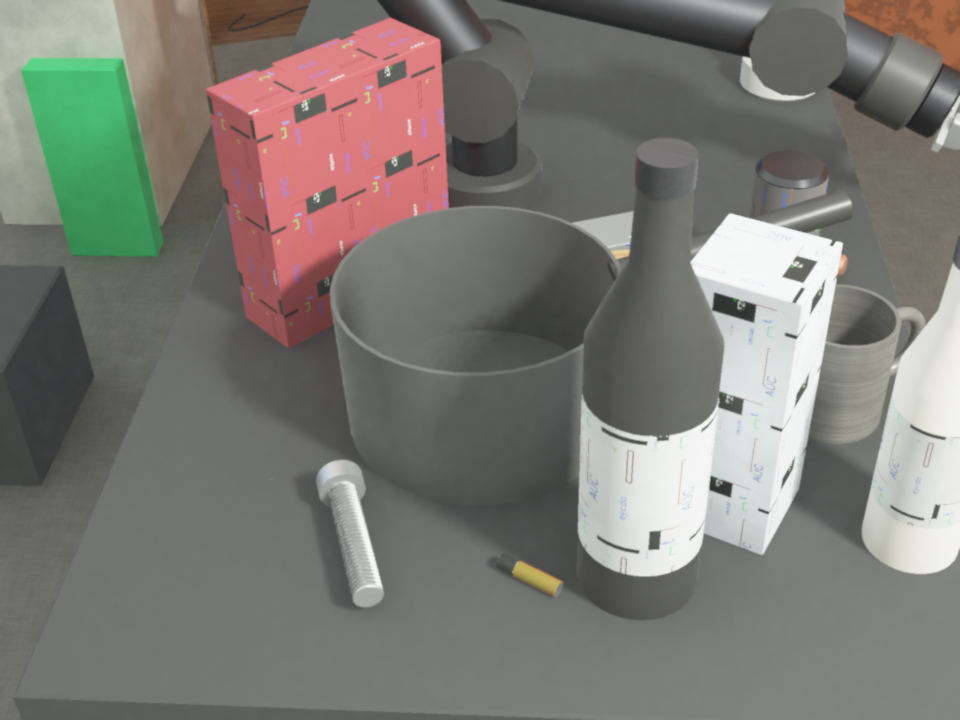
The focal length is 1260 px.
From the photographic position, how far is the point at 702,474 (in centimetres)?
71.2

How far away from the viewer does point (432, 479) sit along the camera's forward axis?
84.3 centimetres

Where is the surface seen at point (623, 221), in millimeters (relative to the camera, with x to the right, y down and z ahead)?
(120, -116, 1053)

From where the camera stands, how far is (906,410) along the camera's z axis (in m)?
0.73

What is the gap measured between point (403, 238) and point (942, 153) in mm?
2126

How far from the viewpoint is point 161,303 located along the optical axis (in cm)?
237.6

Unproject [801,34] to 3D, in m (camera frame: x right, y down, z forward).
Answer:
(0.258, -0.262, 1.014)

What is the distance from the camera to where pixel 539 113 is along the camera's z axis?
1292 mm

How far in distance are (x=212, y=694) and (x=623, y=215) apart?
53.1 centimetres

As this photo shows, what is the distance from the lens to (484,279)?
3.179 feet

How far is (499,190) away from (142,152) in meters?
1.47

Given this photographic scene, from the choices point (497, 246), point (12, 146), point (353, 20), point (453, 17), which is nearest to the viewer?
point (497, 246)

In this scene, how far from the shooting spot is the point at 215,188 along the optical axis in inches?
106.52

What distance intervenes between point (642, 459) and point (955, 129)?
0.50m

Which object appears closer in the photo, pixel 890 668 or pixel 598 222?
pixel 890 668

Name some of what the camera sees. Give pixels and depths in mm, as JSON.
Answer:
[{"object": "pot", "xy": [482, 322], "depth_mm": 993}, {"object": "battery", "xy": [529, 574], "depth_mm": 789}]

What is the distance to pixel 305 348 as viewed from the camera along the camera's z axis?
0.99 m

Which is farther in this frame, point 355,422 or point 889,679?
point 355,422
